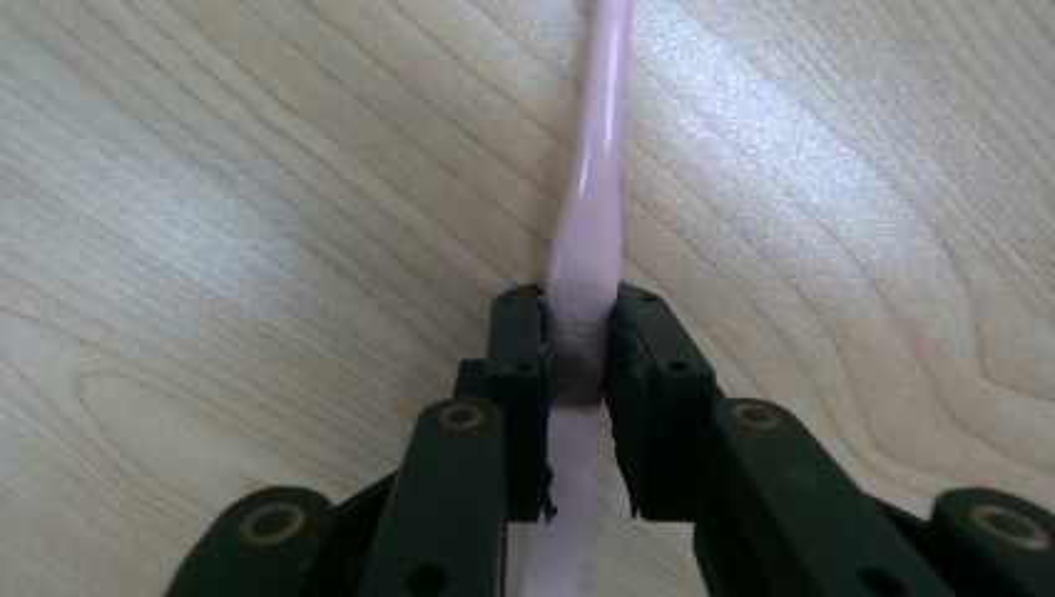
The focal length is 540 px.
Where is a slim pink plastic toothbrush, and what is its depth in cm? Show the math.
Location: (588, 240)
Edges: (544, 294), (614, 302)
Apparent span = sqrt((614 - 544)**2 + (302 - 294)**2) = 70 px
Actual span ~ 1.1 cm
Depth = focal length * actual span / apparent span = 540 * 1.1 / 70 = 8.5 cm
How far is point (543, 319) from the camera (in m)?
0.085
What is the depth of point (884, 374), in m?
0.110
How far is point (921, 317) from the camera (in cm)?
10.7
